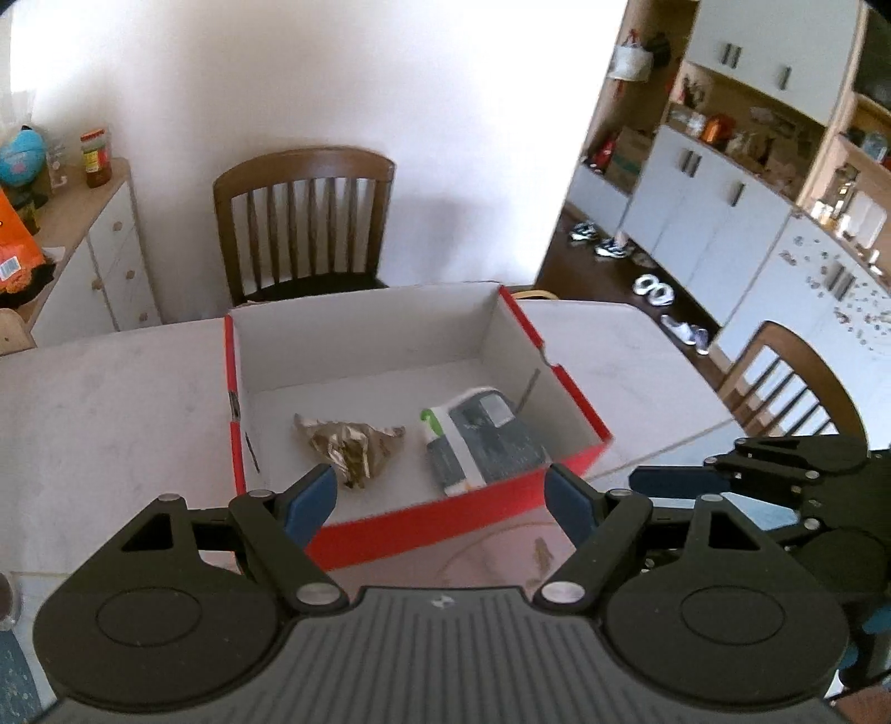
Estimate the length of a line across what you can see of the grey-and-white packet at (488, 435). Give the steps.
Physical span ≈ 9.2 cm
Edges: (427, 457), (523, 423)
Apparent span = √((523 - 427)² + (457 - 423)²) = 102 px
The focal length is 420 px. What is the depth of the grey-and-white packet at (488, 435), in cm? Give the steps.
Depth = focal length · physical span / apparent span = 420 · 9.2 / 102 = 37.9 cm
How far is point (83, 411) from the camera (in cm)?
33.7
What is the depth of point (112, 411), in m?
0.349
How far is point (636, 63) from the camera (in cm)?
201.6
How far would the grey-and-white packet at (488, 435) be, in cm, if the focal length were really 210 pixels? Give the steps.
Depth = focal length · physical span / apparent span = 210 · 9.2 / 102 = 18.9 cm
